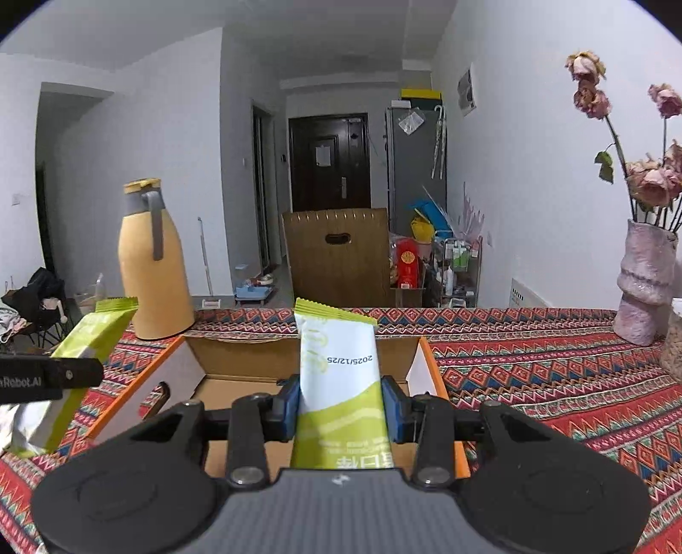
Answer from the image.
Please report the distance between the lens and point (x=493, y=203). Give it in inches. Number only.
63.9
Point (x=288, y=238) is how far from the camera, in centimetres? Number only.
111.7
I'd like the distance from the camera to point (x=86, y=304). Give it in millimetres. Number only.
537
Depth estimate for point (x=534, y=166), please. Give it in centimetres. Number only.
107.8
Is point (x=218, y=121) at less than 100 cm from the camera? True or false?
False
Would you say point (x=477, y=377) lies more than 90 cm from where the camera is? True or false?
False
